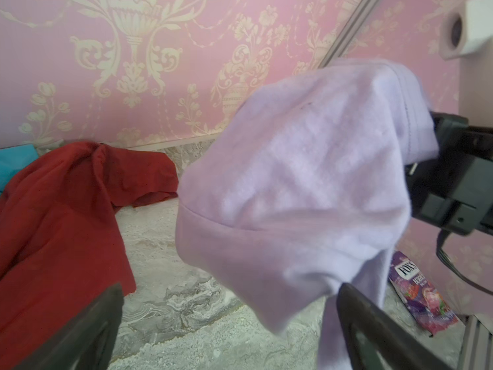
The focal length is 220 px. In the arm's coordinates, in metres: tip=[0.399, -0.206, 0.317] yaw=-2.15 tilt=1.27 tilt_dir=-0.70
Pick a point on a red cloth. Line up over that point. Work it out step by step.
Red cloth: pixel (44, 258)
Spot straight below the gripper: below the image
Gap right in the image ~ -0.149 m
Gap up in the image ~ 0.085 m
Image right, in the arm's axes = (cos(yaw), sin(yaw)) = (cos(-2.15), sin(-2.15)) = (-0.547, -0.837)
Image up, in the arm's axes = (-sin(yaw), cos(yaw)) = (0.837, -0.547)
Move = gap right * image right + gap up * image up = -0.149 * (-0.547, -0.837) + 0.085 * (0.837, -0.547) = (0.153, 0.078) m
Target = tip + move = (0.399, -0.206) + (0.153, 0.078) = (0.552, -0.128) m
Distance to move = sqrt(0.153**2 + 0.078**2) = 0.172 m
Lined up before the move (within 0.02 m)? 0.172 >= 0.02, so no
